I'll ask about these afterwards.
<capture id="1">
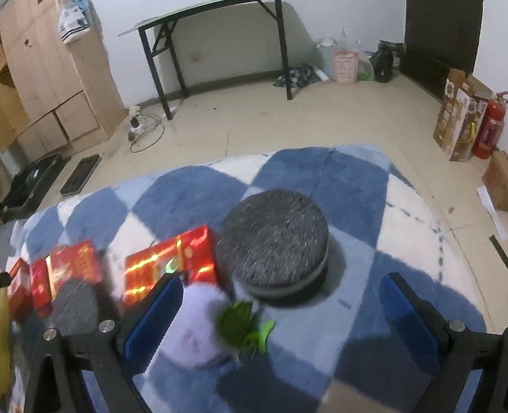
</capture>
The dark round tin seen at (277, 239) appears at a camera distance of 16.5 centimetres.
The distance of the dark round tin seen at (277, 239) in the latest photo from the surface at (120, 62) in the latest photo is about 211.8 centimetres.
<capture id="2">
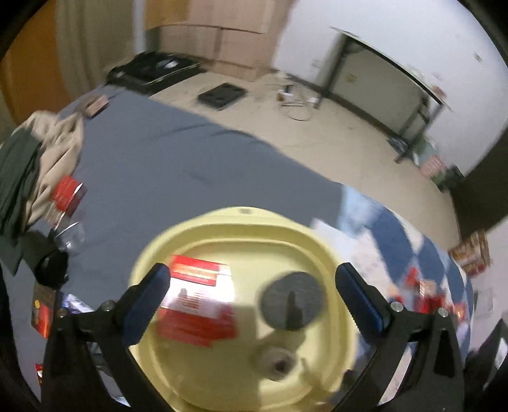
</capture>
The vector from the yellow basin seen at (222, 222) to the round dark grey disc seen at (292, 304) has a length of 11.9 centimetres.
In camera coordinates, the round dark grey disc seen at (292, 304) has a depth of 17.9 centimetres.
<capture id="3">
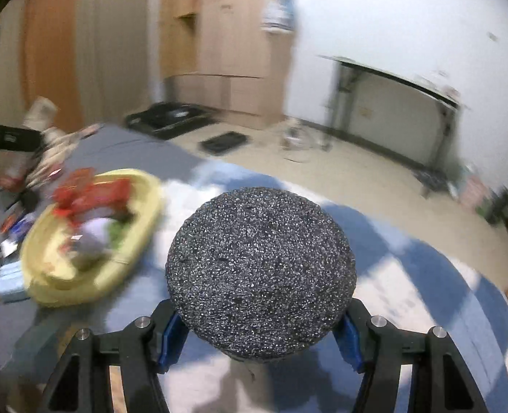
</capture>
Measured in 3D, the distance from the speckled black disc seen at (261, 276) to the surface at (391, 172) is 170.4 centimetres.
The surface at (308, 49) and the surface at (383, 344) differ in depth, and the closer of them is the surface at (383, 344).
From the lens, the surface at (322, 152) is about 155.9 centimetres away.
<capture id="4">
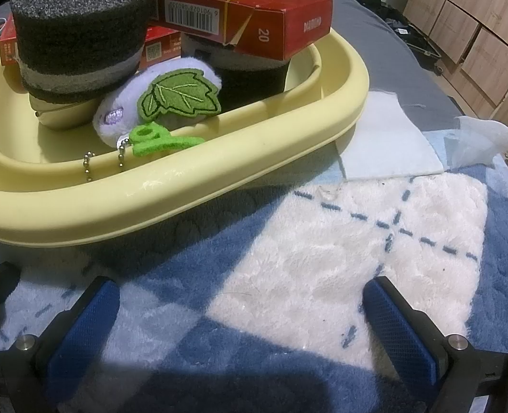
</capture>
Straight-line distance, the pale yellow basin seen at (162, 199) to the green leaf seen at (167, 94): 5.0 centimetres.
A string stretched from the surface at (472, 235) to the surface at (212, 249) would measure 14.3 centimetres.
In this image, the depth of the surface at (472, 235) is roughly 13.6 centimetres.
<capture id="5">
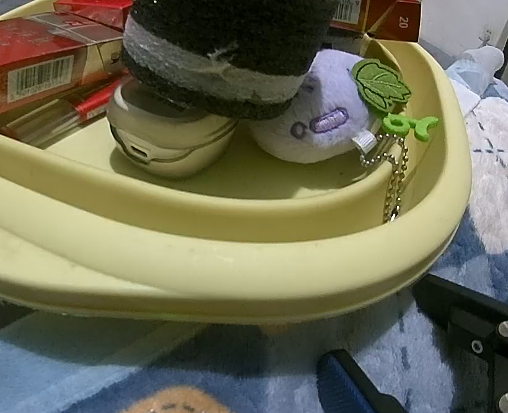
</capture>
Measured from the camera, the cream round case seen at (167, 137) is 11.7 centimetres away.
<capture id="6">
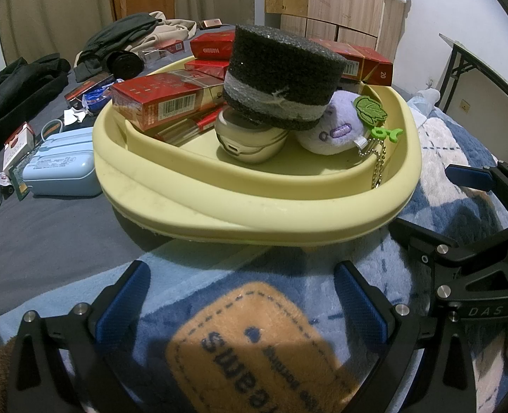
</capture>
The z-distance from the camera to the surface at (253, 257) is 10.6 centimetres.
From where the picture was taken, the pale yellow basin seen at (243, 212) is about 7.8 centimetres away.
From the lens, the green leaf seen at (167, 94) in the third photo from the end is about 11.8 centimetres away.
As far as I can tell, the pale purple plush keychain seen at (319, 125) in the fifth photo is 13.6 centimetres from the camera.
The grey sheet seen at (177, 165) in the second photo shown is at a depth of 28.8 centimetres.
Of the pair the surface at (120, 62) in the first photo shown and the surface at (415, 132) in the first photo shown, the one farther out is the surface at (120, 62) in the first photo shown.
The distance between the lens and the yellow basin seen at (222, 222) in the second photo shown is 22.2 centimetres.
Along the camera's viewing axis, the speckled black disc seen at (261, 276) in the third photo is 7.0 centimetres out.
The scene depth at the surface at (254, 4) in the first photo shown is 127.3 centimetres.
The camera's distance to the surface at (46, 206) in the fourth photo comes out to 8.1 centimetres.
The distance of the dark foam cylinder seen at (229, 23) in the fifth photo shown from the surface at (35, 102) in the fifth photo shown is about 9.3 centimetres.
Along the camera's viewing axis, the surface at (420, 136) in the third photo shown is 136.3 centimetres out.
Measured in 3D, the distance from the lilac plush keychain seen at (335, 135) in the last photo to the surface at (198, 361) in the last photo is 14.3 centimetres.
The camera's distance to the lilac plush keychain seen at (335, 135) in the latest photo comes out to 12.5 centimetres.
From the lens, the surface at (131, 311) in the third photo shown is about 21.8 centimetres away.
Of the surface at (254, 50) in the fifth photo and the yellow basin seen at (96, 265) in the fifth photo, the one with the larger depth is the surface at (254, 50) in the fifth photo.
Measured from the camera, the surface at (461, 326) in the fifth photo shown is 11.5 centimetres away.
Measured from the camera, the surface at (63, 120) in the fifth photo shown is 14.9 centimetres away.
